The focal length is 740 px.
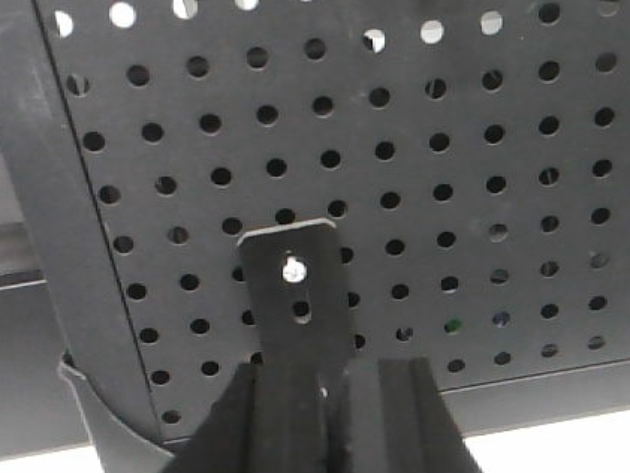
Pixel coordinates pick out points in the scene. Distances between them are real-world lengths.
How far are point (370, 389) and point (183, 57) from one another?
123 millimetres

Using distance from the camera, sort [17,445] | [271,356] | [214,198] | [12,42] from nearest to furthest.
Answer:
[12,42]
[214,198]
[271,356]
[17,445]

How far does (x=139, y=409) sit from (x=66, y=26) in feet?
0.395

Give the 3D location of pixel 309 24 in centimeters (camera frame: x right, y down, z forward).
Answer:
(-0.1, -5.5, 19.1)

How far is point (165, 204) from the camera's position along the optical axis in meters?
0.210

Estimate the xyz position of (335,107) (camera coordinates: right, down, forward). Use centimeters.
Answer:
(0.6, -3.6, 20.1)

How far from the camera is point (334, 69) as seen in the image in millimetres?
197

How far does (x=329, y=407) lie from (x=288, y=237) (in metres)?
0.116

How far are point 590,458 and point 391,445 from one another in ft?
0.629

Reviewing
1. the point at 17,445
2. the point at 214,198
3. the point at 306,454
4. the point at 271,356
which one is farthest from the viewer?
the point at 17,445

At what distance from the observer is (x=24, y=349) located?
262 millimetres

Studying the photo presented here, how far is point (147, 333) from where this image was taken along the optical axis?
0.232 m

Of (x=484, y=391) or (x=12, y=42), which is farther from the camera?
(x=484, y=391)

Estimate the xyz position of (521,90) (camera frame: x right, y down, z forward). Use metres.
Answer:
(0.057, -0.040, 0.203)

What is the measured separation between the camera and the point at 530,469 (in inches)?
9.91

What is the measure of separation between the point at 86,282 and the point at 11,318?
55 millimetres

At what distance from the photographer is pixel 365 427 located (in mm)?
91

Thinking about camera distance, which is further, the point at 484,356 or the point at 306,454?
the point at 484,356

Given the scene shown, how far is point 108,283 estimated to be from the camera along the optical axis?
220mm

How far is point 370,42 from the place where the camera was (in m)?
0.197

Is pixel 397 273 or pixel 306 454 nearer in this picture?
pixel 306 454

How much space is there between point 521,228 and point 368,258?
0.154 ft

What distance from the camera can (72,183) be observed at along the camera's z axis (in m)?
0.205
